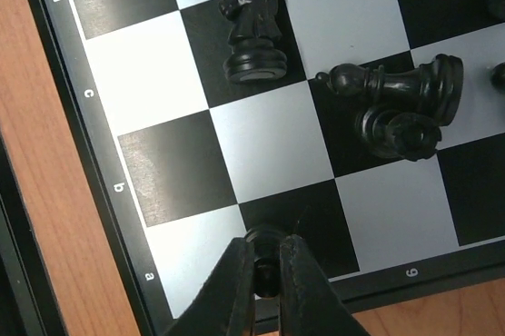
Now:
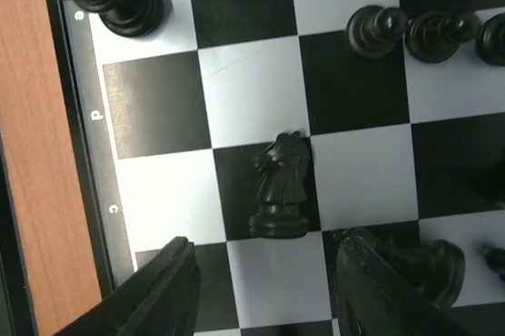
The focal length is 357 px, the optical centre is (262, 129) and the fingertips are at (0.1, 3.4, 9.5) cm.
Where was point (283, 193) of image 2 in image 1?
[253, 27]
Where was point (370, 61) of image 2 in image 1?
out of view
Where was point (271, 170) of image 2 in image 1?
[240, 11]
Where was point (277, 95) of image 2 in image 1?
out of view
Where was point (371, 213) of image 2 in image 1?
[357, 50]
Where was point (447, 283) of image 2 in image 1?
[444, 96]
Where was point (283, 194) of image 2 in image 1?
[254, 28]
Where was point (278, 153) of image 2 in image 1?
out of view
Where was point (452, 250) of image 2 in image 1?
[448, 59]
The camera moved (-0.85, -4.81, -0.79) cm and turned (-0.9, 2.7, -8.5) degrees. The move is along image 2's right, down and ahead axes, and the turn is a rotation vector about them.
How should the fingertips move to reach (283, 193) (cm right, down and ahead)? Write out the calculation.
In image 1: (253, 27)
Lens distortion: small
With the camera's turn undone = (253, 27) rotated by (0.9, -2.7, 8.5) degrees = (252, 19)
Disparity in y = 19 - 193 = -174 px
Pixels from centre = 19 - 129 = -110 px
Depth = (focal length · move down - pixels from centre · move ahead) / disparity = (357 · (-4.81) - (-110) · (-0.79)) / (-174) = (-1717.17 - 86.9) / (-174) = -1804.07 / (-174) = 10.4 cm
Right of the camera = (x - centre x) · depth / focal length = (283 - 262) · 10.4 / 357 = 0.6 cm
Down from the camera = (y - centre y) · depth / focal length = (193 - 129) · 10.4 / 357 = 1.9 cm
From the fingertips = (right, down, depth) - fingertips = (0.6, 1.9, 10.4) - (0.1, 3.4, 9.5) = (0.5, -1.5, 0.9) cm
Would closing now pinch that exact spot? maybe
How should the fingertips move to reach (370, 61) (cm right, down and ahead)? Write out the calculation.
In image 1: out of view, so can't triangulate
Depth by eye ≈ 10.9 cm
Right of the camera = (x - centre x) · depth / focal length = (370 - 262) · 10.9 / 357 = 3.3 cm
Down from the camera = (y - centre y) · depth / focal length = (61 - 129) · 10.9 / 357 = -2.1 cm
From the fingertips = (right, down, depth) - fingertips = (3.3, -2.1, 10.9) - (0.1, 3.4, 9.5) = (3.2, -5.5, 1.4) cm
Would closing now pinch that exact spot? no
